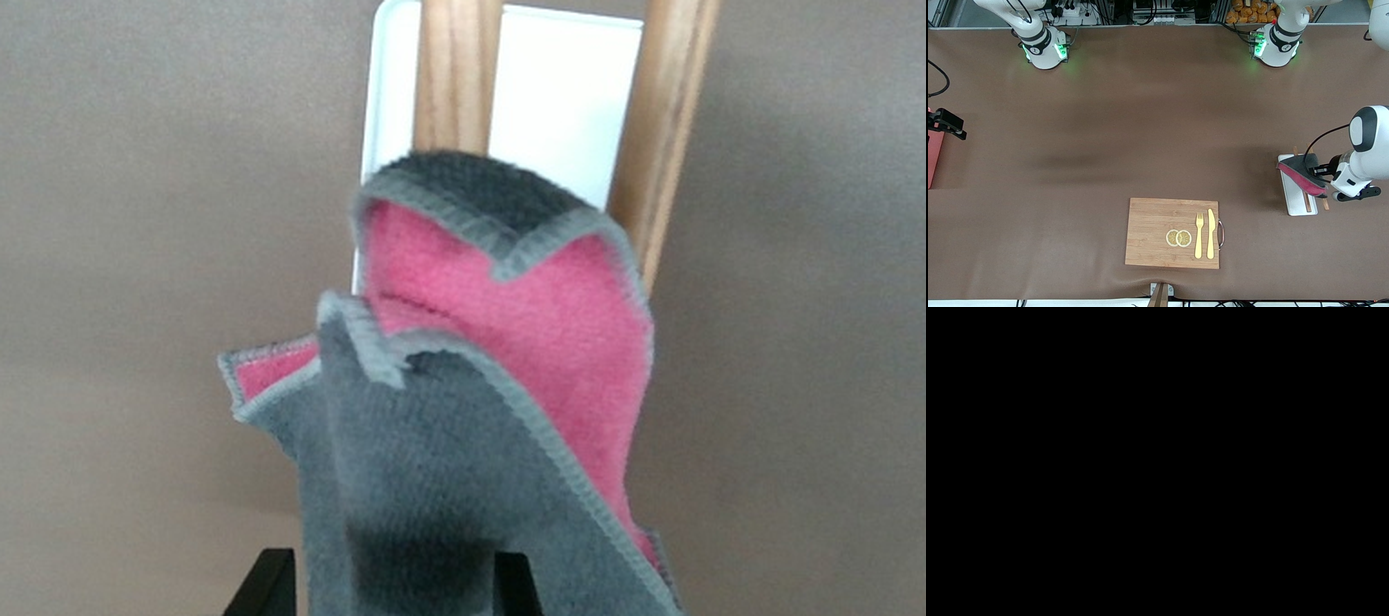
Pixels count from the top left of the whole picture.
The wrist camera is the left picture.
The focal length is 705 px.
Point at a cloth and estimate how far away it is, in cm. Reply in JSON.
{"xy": [466, 448], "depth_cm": 14.0}
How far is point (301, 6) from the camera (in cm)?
24.3
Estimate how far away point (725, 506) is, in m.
0.301
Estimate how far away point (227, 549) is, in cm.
32.3
